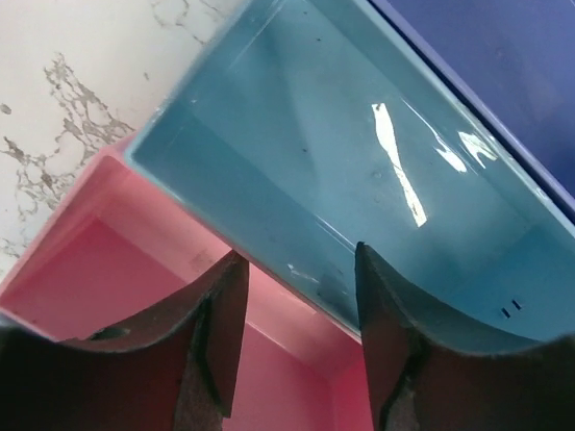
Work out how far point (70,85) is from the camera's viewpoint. 180mm
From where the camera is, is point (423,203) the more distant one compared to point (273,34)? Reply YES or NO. YES
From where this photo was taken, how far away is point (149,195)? 196mm
